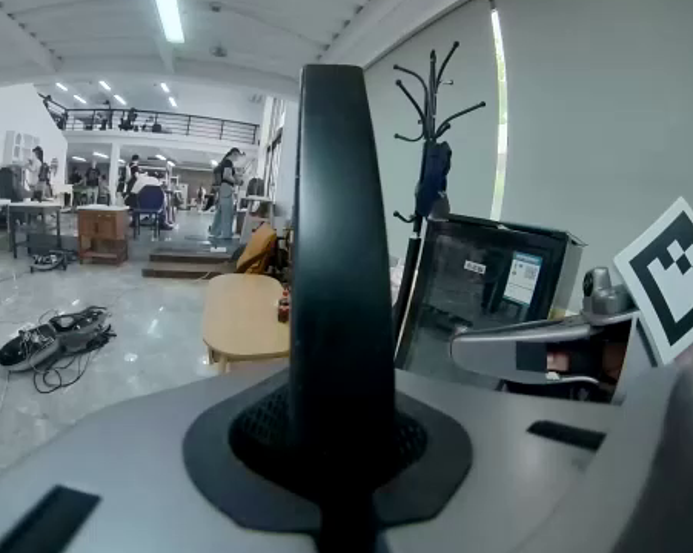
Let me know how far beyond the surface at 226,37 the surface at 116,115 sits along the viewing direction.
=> 1.17 m
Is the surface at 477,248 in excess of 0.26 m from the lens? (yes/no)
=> yes
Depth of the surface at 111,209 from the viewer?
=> 1.98 m
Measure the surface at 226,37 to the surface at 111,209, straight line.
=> 2.54 m
